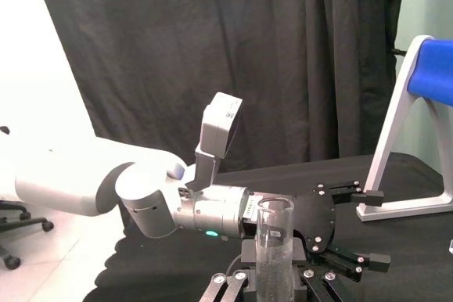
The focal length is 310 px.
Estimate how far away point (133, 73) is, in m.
1.17
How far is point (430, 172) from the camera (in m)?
0.61
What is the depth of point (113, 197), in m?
0.39
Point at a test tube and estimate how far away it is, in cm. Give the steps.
Location: (275, 221)
Edges: (256, 254), (292, 254)
Apparent size = 292 - 256 = 36 px
Physical size ~ 1.6 cm
Depth = focal length * physical size / apparent size = 310 * 1.6 / 36 = 13.8 cm
